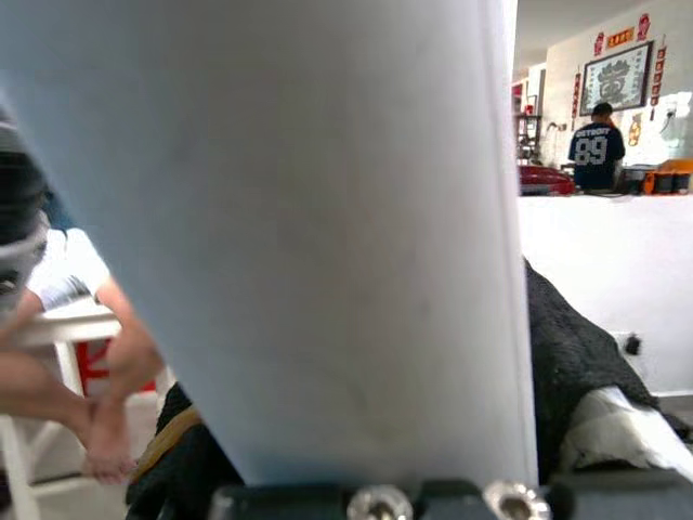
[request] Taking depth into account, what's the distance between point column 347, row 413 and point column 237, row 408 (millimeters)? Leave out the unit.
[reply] 16
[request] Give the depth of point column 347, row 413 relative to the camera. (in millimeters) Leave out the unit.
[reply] 63
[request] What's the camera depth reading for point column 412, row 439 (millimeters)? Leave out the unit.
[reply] 67
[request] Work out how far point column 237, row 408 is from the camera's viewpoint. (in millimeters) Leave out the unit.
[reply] 64
